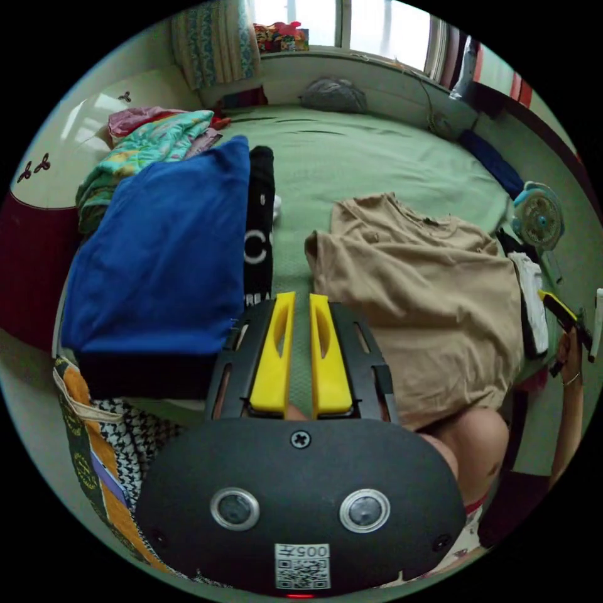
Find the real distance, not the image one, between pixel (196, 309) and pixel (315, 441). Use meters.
0.179

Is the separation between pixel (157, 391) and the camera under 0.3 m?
Yes.

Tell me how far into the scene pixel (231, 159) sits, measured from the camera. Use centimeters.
17.9

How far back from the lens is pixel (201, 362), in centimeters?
18.1

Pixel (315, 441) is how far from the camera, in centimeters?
4.6

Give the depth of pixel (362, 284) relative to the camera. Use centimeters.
25.2

